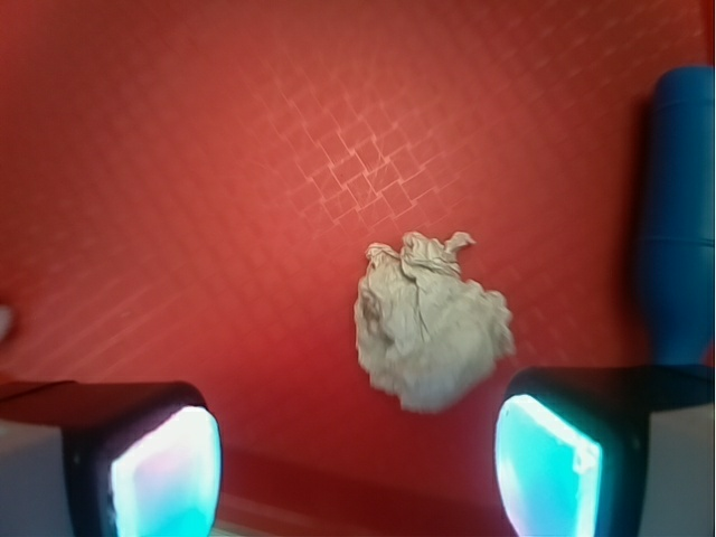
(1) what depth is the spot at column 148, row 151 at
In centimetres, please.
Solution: ~12.8 centimetres.
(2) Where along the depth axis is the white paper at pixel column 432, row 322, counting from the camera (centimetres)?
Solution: ~10.2 centimetres.
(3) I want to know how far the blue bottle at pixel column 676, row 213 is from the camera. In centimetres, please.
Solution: ~9.9 centimetres.
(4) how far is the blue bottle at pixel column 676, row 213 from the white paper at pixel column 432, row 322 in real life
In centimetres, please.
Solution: ~8.0 centimetres.
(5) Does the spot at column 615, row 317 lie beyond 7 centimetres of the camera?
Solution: Yes.
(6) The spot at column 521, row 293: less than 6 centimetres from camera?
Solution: No.
